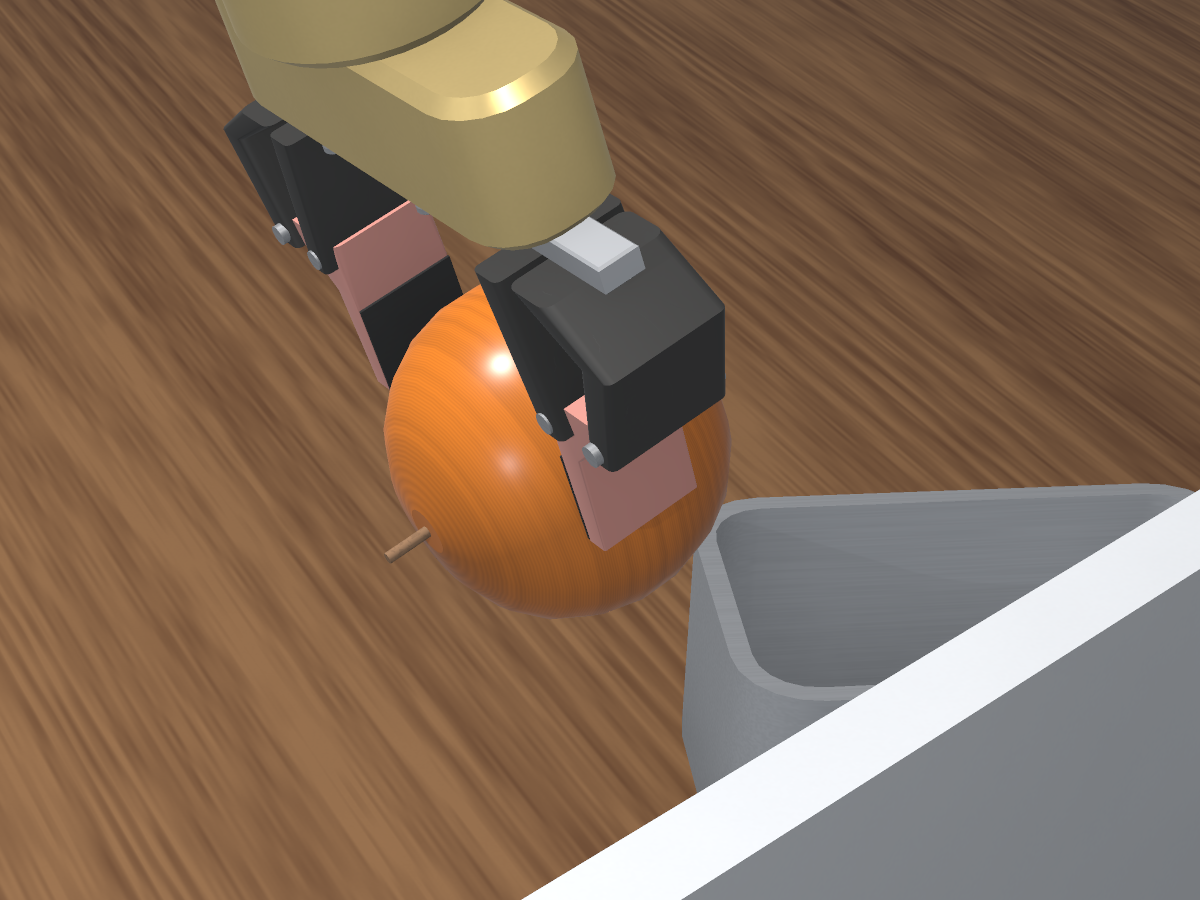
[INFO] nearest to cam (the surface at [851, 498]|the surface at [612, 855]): The surface at [612, 855]
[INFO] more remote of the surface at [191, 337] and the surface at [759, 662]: The surface at [191, 337]
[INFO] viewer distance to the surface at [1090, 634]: 14.9 inches
